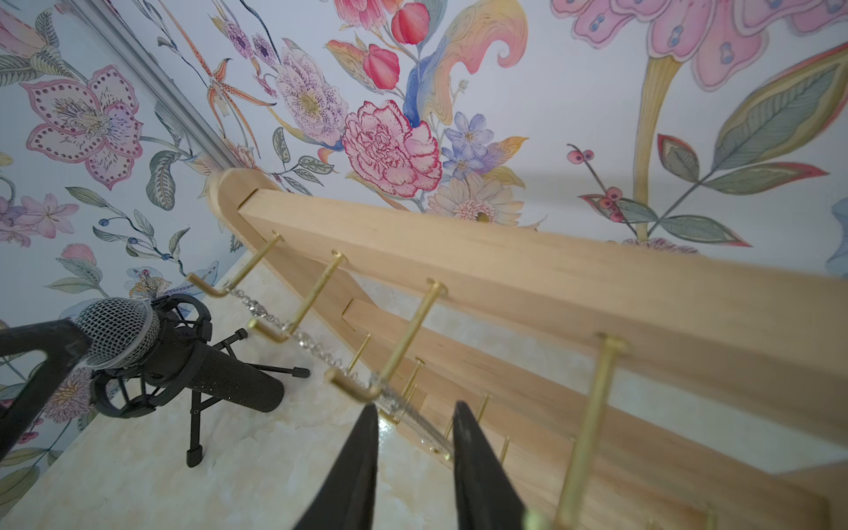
**gripper to the microphone @ 148,345: go left or go right?**
left

**Is the target, the tripod, left or right of where the fingers are?**
left

**How far must the jaws travel forward to reach the level of the microphone @ 148,345?**
11.5 cm

**How far in front of the end effector tip, along its axis, is the tripod?**
22.0 cm

